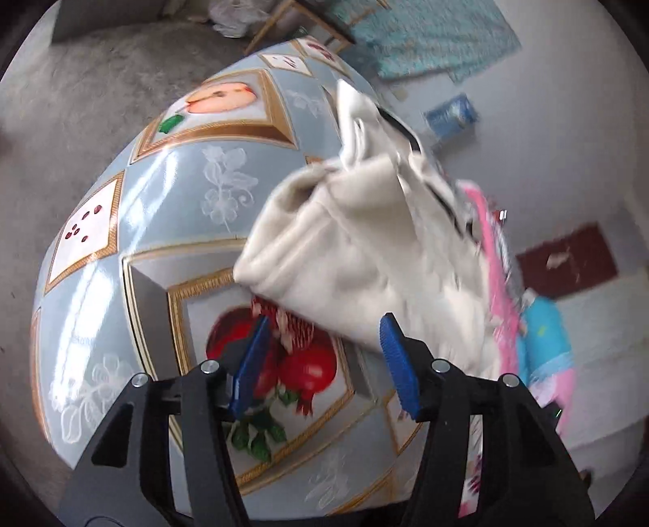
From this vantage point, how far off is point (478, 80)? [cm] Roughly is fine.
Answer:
125 cm
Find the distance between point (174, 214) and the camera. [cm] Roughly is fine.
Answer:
10 cm
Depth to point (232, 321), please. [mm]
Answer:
108 mm
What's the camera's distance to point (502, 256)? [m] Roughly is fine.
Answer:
0.85 m
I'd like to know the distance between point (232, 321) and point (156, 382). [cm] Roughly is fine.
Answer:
5 cm
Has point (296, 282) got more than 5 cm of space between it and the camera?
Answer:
yes
